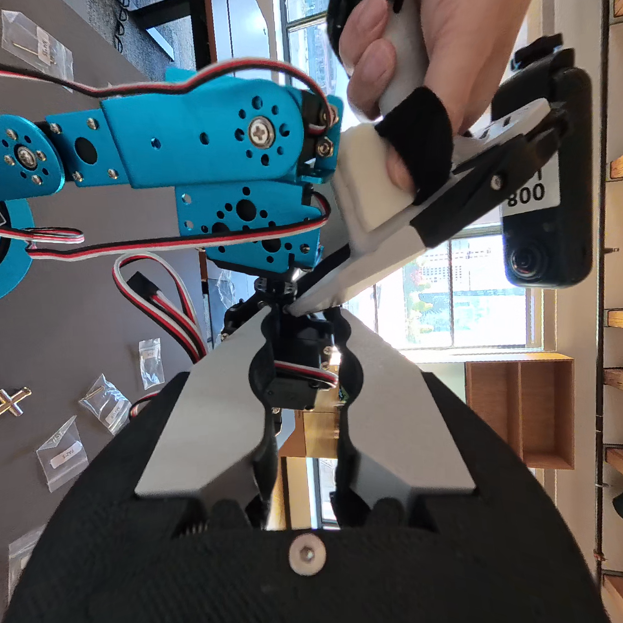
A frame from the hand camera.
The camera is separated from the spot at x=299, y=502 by 355 cm.
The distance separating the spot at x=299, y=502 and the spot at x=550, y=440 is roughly 268 cm.
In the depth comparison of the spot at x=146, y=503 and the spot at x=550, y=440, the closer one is the spot at x=146, y=503.
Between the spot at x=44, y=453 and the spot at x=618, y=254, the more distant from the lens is the spot at x=618, y=254.
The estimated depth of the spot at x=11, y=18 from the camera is 30 cm.
